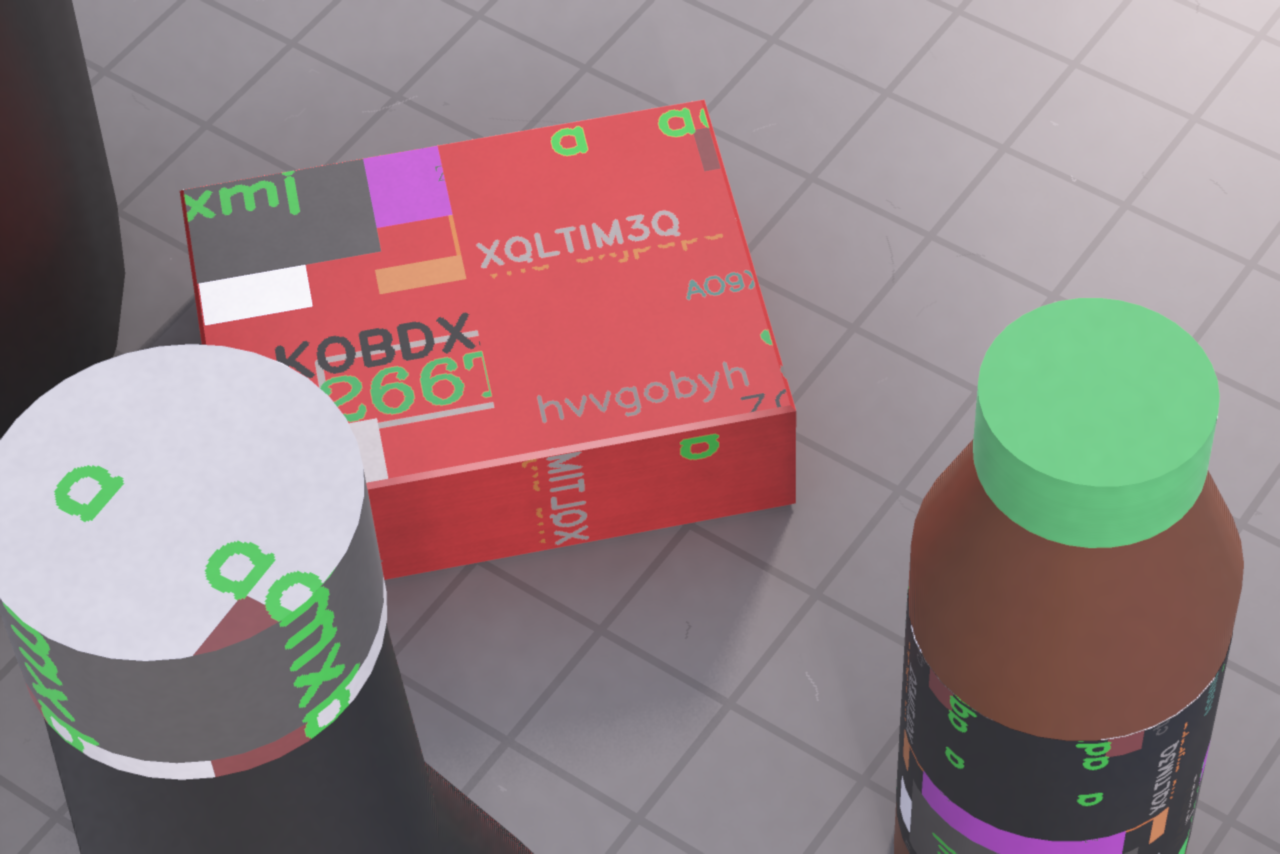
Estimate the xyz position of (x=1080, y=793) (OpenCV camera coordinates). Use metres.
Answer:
(0.060, 0.050, 0.416)

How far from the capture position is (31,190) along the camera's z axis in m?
0.484

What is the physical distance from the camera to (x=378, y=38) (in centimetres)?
58.7

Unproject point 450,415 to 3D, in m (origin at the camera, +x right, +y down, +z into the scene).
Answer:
(-0.031, -0.002, 0.496)

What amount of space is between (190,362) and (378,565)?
2.2 cm

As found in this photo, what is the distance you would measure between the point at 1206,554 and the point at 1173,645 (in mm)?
13

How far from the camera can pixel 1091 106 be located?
1.866 ft

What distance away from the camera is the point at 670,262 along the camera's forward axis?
0.514 m

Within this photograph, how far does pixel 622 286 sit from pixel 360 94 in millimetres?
92

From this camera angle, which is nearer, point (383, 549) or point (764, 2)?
point (383, 549)

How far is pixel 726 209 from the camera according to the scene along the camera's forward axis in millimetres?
521

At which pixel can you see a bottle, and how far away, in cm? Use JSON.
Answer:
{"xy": [1070, 597], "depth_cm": 38.9}

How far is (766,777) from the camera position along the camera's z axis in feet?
1.587

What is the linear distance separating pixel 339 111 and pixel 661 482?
11.7 centimetres

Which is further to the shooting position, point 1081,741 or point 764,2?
point 764,2

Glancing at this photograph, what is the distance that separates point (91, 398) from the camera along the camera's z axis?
240 millimetres

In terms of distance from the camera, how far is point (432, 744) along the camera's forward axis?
490 mm

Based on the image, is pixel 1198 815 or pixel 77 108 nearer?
pixel 1198 815
